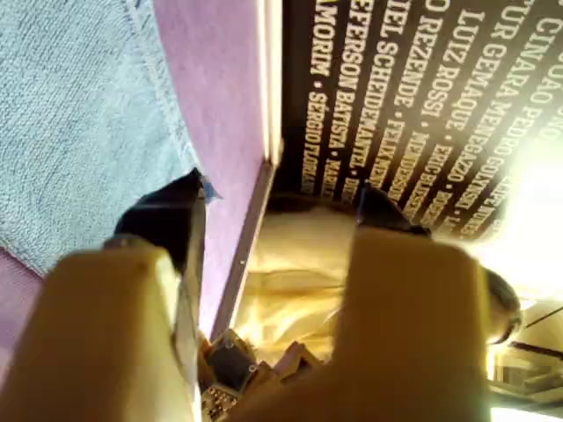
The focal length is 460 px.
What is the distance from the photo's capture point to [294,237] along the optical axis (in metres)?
0.906

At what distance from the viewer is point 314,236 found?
2.991 feet

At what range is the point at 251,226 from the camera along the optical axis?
29.66 inches

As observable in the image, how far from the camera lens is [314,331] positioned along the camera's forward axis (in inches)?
38.86

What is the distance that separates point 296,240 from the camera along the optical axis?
905mm

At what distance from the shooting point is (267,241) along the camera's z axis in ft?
2.950

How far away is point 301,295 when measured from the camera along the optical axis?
0.942 m

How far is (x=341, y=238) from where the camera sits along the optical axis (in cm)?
91.6

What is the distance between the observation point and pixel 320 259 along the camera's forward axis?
905mm
